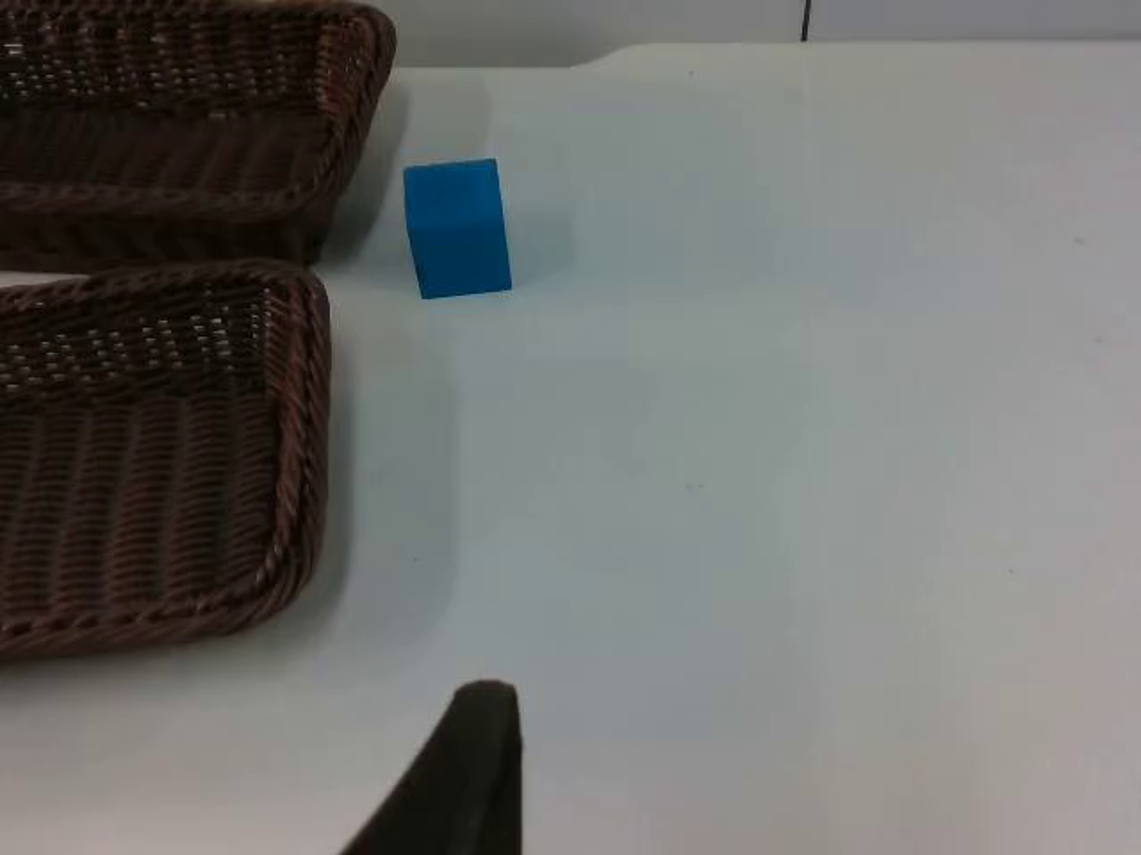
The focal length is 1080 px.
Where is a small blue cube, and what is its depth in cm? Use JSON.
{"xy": [453, 203], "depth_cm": 54.5}
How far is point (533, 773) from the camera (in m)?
0.403
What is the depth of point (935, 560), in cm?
45.4
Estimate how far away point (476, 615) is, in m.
0.448
